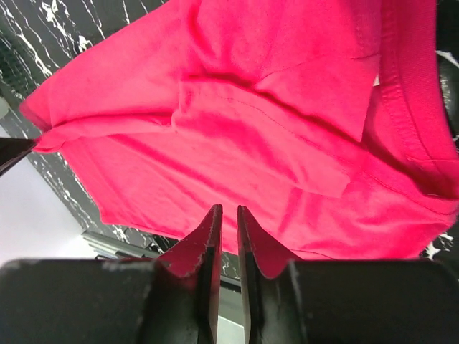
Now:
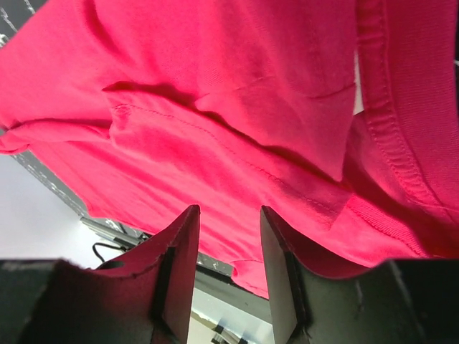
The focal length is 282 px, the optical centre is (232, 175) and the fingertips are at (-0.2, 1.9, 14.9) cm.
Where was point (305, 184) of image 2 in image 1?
[334, 145]
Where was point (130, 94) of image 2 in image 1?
[202, 82]
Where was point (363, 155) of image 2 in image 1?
[377, 122]
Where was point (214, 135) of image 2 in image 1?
[264, 111]
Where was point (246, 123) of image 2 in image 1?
[296, 95]
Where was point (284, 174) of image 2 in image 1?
[319, 138]
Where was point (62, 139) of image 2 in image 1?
[109, 132]
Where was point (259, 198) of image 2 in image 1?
[292, 167]
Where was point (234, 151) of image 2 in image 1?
[280, 123]
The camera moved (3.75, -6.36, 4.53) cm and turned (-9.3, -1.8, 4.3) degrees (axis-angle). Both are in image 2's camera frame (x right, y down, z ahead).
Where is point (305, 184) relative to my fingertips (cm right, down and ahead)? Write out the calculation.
In image 1: (334, 145)
Lens distortion: small
Corrected for the turn = (334, 145) rotated by (9.3, 1.8, -4.3) degrees = (343, 88)
Parallax in y = 88 - 184 = -96 px
Pixels from centre = 88 - 175 = -87 px
Depth = (focal length * move down - pixels from centre * move ahead) / parallax = (282 * (-6.36) - (-87) * 4.53) / (-96) = (-1793.52 - (-394.11)) / (-96) = -1399.41 / (-96) = 14.6 cm
Right of the camera = (x - centre x) * depth / focal length = (305 - 232) * 14.6 / 282 = 3.8 cm
Down from the camera = (y - centre y) * depth / focal length = (184 - 175) * 14.6 / 282 = 0.5 cm
From the fingertips = (right, down, depth) - fingertips = (3.8, 0.5, 14.6) - (-0.2, 1.9, 14.9) = (4.0, -1.4, -0.3) cm
Between the fingers? maybe
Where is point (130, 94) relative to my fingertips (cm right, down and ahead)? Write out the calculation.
In image 1: (202, 82)
Lens distortion: small
Corrected for the turn = (202, 82) rotated by (9.3, 1.8, -4.3) degrees = (200, 31)
Parallax in x = 200 - 130 = 70 px
Pixels from centre = 200 - 232 = -32 px
Depth = (focal length * move right - pixels from centre * move ahead) / parallax = (282 * 3.75 - (-32) * 4.53) / 70 = (1057.5 - (-144.96)) / 70 = 1202.46 / 70 = 17.2 cm
Right of the camera = (x - centre x) * depth / focal length = (130 - 232) * 17.2 / 282 = -6.2 cm
Down from the camera = (y - centre y) * depth / focal length = (94 - 175) * 17.2 / 282 = -4.9 cm
From the fingertips = (right, down, depth) - fingertips = (-6.2, -4.9, 17.2) - (-0.2, 1.9, 14.9) = (-6.0, -6.8, 2.3) cm
Between the fingers? no
